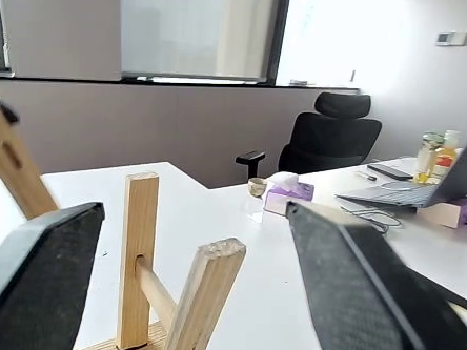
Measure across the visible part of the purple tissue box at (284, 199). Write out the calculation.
Physical size ≈ 11.6 cm
Opposite edges: (265, 202), (312, 196)
Apparent size = √((312 - 265)² + (202 - 196)²) = 47 px
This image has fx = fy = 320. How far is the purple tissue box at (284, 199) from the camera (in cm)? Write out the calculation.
Distance from the camera = focal length · physical size / apparent size = 320 · 11.6 / 47 = 79.0 cm
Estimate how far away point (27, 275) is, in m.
0.07
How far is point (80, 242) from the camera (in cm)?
8.8
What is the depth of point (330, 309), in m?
0.08
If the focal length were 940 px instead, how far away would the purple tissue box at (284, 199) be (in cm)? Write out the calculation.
Distance from the camera = focal length · physical size / apparent size = 940 · 11.6 / 47 = 232.0 cm
